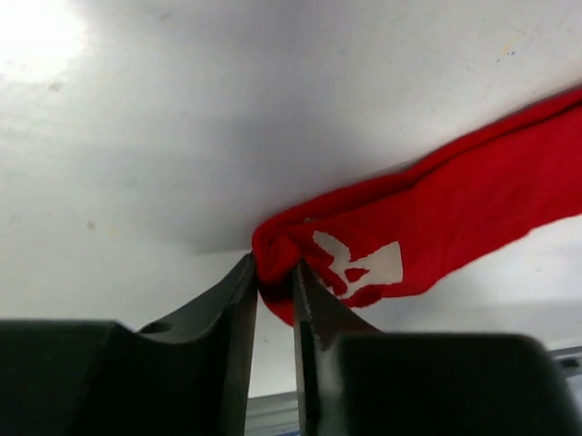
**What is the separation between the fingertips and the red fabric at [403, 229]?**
0.060 metres

